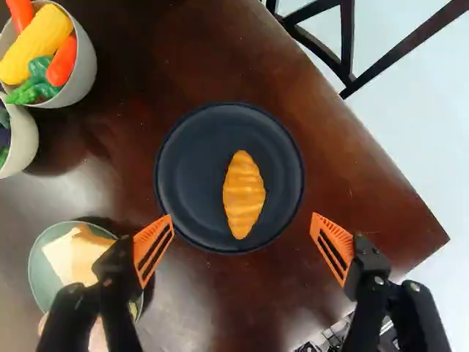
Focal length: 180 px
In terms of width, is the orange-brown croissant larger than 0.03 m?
Yep.
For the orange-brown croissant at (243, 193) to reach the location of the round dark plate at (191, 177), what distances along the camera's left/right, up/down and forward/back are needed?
Left by 0.093 m, up by 0.027 m and forward by 0.048 m.
